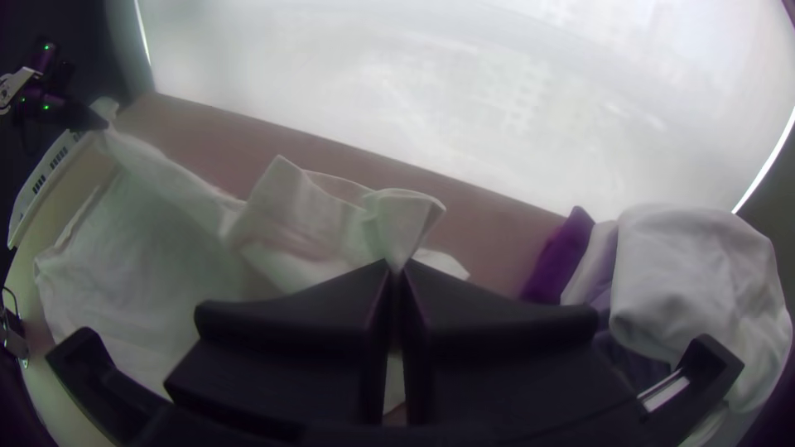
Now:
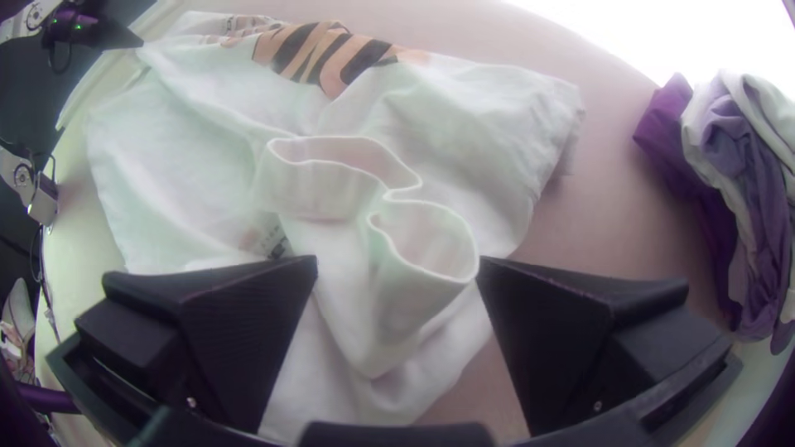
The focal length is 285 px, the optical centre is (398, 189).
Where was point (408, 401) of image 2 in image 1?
out of view
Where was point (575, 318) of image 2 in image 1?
on the gripper
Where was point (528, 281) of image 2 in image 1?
on the gripper
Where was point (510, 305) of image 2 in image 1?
on the gripper
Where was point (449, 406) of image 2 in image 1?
out of view
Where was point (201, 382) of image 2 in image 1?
on the gripper
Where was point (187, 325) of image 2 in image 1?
on the gripper
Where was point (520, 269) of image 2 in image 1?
on the gripper
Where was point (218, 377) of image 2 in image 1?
on the gripper
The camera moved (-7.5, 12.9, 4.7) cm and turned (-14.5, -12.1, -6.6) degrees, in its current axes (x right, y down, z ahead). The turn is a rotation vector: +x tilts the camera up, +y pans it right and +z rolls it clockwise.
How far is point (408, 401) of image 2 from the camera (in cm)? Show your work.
Same point in image 1: out of view, so can't triangulate
Depth: about 11.2 cm
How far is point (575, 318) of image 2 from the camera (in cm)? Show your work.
Same point in image 1: it moves with the camera, so can't triangulate
Depth: about 5.2 cm
